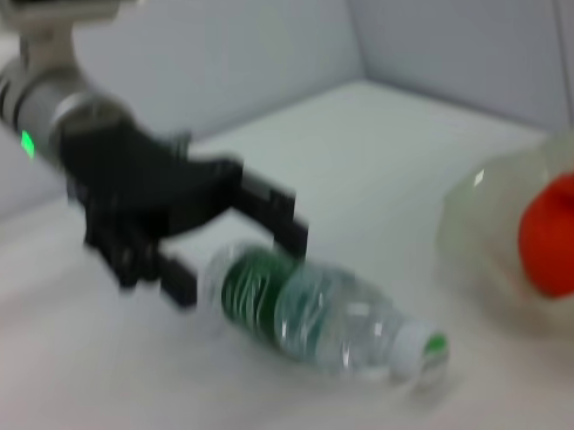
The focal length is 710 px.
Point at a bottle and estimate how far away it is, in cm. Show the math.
Location: (328, 319)
Endpoints: (307, 362), (345, 272)
Size in pixels = √((345 - 307)² + (362 - 272)²) = 98 px
True size ≈ 5.7 cm
Distance = focal length · true size / size in pixels = 710 · 5.7 / 98 = 41.3 cm
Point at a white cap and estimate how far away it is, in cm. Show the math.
Location: (418, 356)
Endpoints: (411, 381), (430, 324)
Size in pixels = √((430 - 411)² + (381 - 324)²) = 60 px
True size ≈ 3.1 cm
Distance = focal length · true size / size in pixels = 710 · 3.1 / 60 = 36.7 cm
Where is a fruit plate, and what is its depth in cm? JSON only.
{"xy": [484, 207], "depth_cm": 49.4}
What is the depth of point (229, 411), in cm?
42.8
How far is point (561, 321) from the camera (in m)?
0.392
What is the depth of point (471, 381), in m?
0.399
